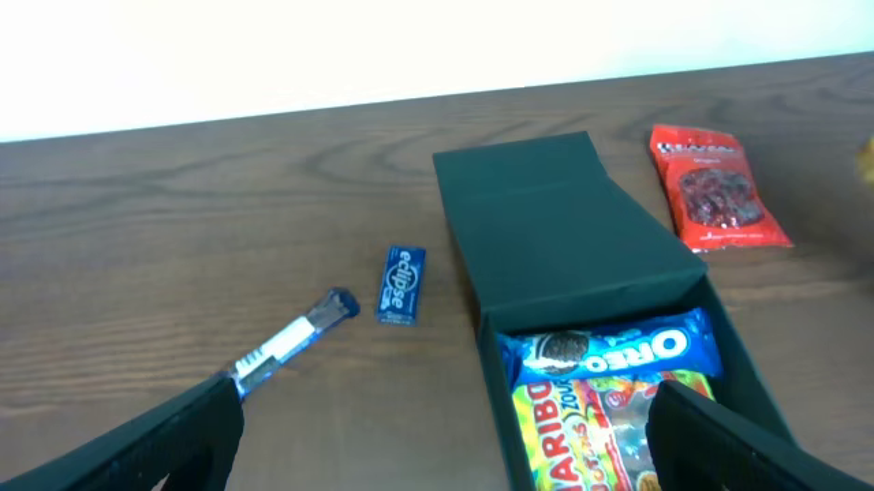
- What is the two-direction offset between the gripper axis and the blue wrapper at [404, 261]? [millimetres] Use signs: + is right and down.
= -37, 139
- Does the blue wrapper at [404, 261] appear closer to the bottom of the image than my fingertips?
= no
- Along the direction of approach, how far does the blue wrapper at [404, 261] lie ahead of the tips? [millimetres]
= 325
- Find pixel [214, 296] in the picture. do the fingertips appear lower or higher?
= lower
